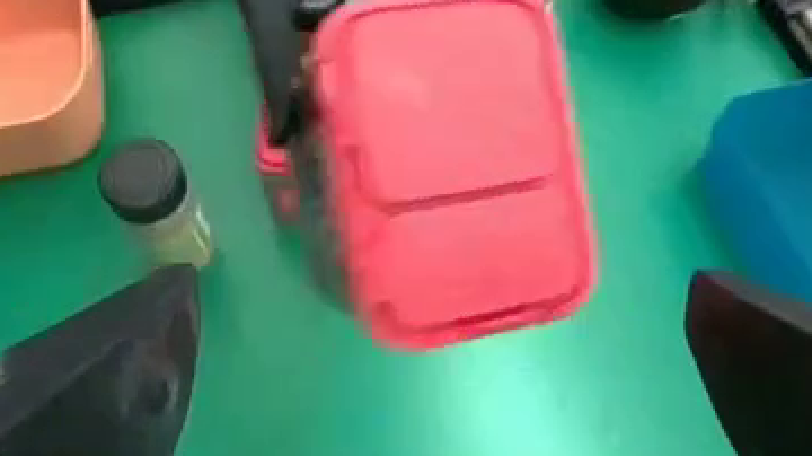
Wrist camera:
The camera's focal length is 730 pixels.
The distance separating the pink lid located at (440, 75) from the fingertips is 45 millimeters.
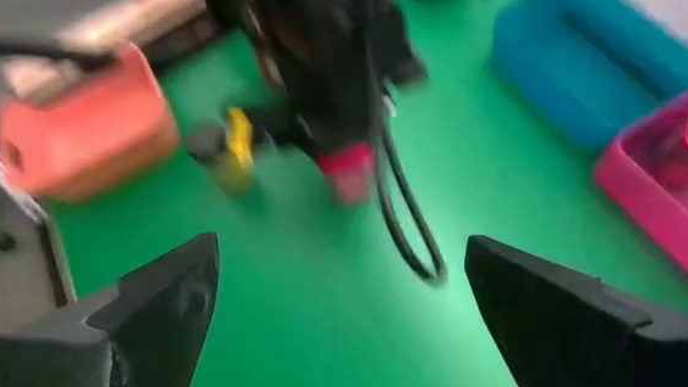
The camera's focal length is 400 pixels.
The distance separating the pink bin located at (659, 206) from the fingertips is 423 millimeters.
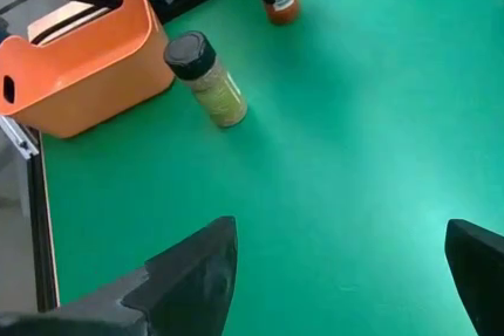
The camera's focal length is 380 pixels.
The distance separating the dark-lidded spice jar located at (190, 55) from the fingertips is 292 millimeters.
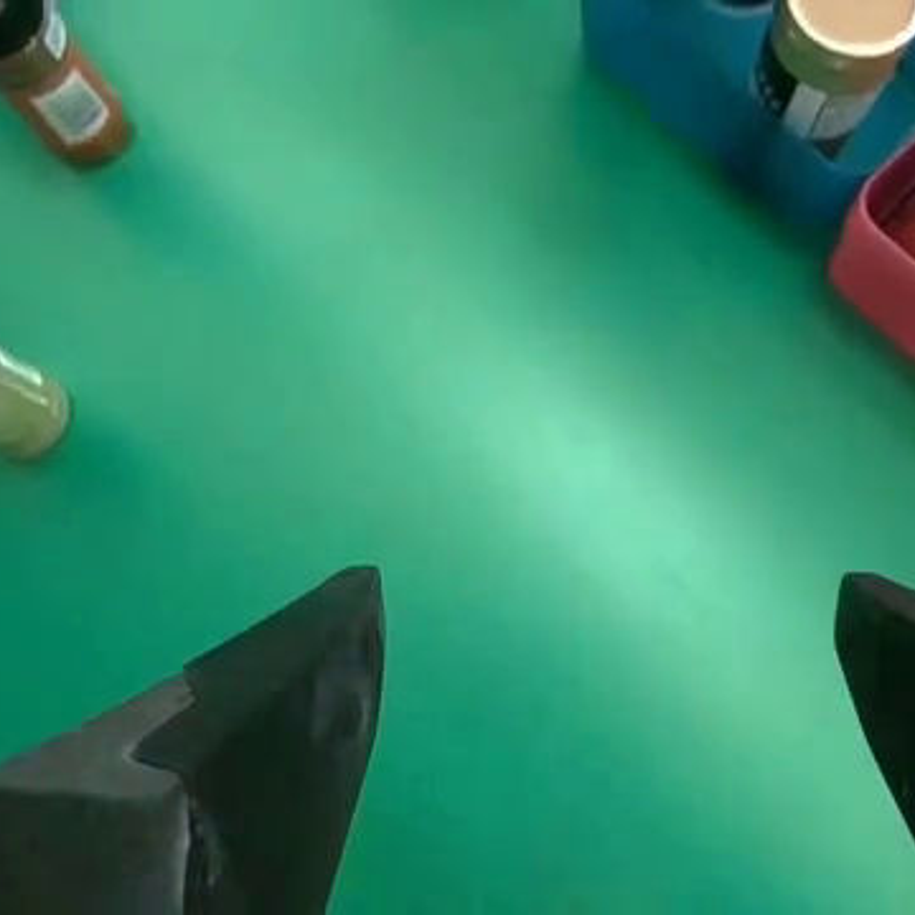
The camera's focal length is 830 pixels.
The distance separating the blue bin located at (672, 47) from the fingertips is 379 millimeters.
